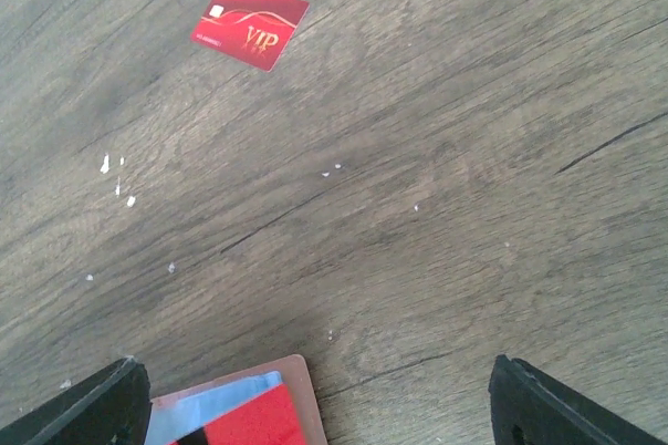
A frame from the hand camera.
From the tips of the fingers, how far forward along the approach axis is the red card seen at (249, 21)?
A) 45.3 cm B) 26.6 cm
B) 26.6 cm
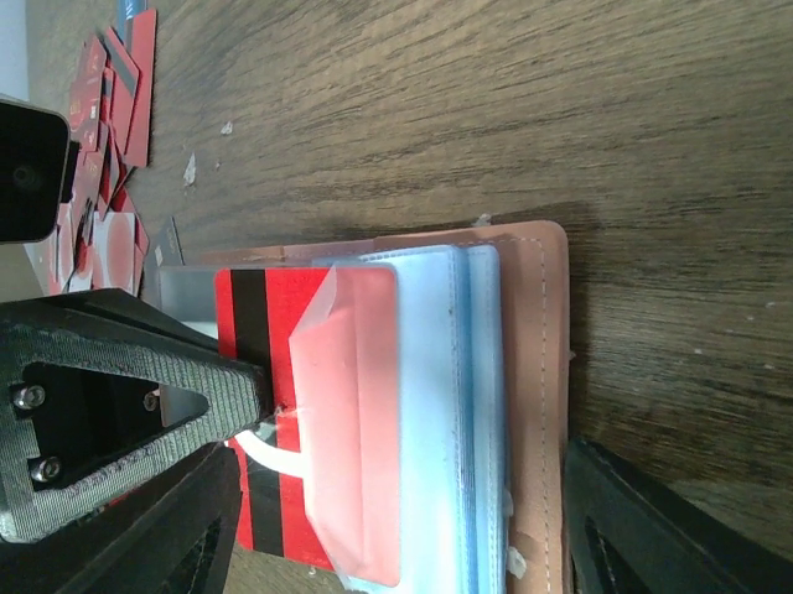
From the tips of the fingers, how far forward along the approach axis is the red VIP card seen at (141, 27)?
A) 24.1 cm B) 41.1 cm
A) 24.1 cm
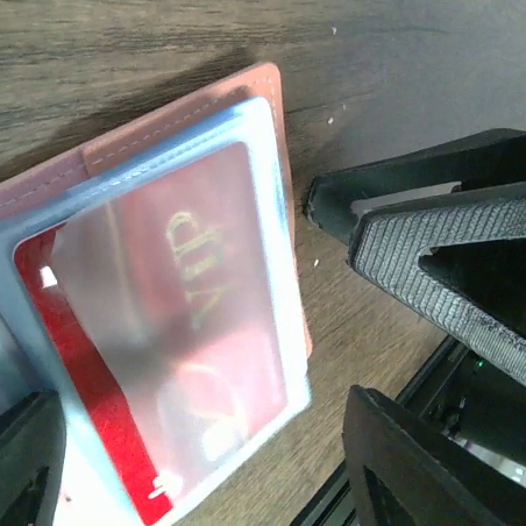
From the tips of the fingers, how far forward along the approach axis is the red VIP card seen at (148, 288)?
0.9 cm
